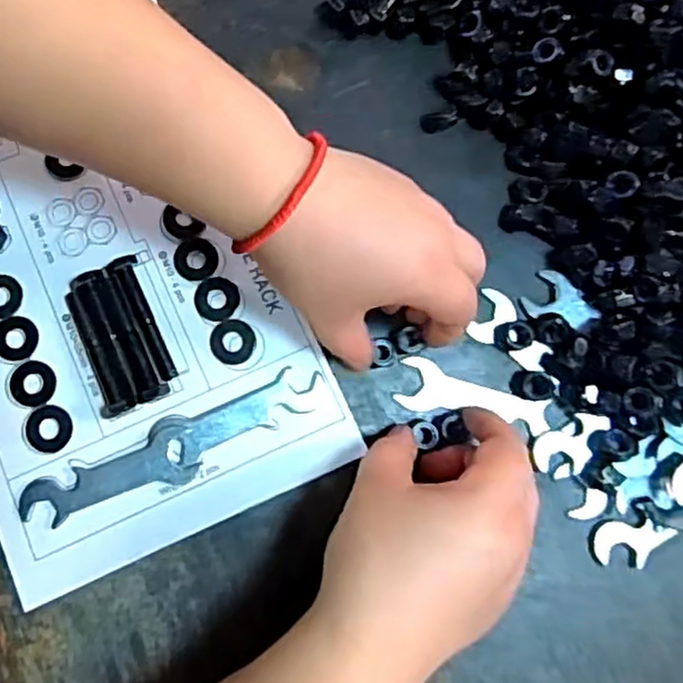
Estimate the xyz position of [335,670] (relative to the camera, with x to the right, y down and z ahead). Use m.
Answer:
(-0.006, 0.126, 0.292)

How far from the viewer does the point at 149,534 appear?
35.6cm

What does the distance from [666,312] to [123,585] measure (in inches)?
11.94

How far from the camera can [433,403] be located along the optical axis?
398mm

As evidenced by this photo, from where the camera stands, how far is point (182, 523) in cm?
36.0

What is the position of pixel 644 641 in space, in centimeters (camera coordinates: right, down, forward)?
(14.3, 14.6, 40.5)

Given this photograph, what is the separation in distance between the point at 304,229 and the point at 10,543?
0.714 feet

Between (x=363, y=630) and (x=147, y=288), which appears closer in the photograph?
(x=363, y=630)

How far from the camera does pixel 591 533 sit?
405mm

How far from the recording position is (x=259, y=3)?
0.406 metres

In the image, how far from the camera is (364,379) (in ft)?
1.281

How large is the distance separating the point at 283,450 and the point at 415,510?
0.273ft

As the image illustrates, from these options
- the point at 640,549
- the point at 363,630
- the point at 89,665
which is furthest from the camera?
the point at 640,549

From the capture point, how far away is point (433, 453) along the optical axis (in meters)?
0.383

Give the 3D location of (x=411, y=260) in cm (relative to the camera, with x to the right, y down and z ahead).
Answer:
(2.8, -3.6, 31.4)

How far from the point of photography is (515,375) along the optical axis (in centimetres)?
40.3

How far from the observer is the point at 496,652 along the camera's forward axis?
1.281ft

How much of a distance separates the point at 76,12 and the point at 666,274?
0.997 feet

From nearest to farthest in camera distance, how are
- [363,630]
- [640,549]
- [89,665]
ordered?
1. [363,630]
2. [89,665]
3. [640,549]

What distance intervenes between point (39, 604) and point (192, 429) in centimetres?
11.5

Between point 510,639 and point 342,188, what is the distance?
0.243 meters

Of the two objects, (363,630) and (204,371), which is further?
(204,371)
